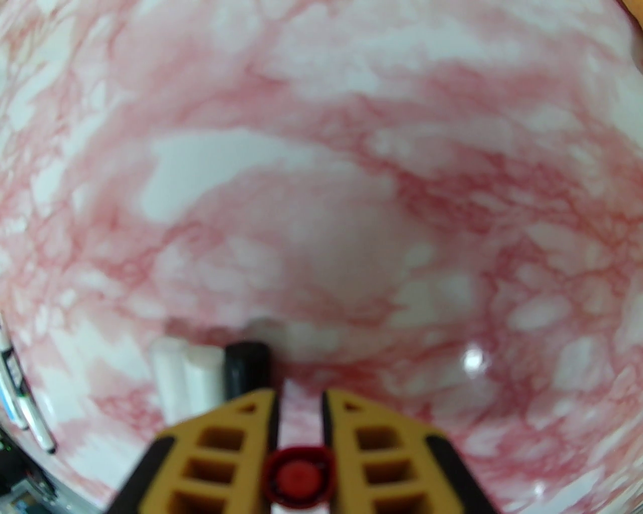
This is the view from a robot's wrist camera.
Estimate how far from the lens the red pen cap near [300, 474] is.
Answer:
Looks like 5.6 cm.
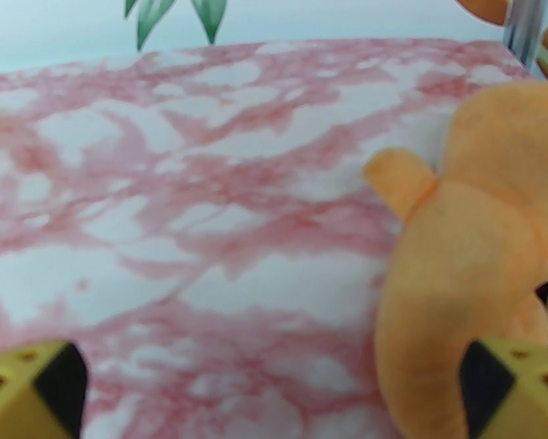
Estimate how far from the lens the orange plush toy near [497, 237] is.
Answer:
Looks like 16.5 cm.
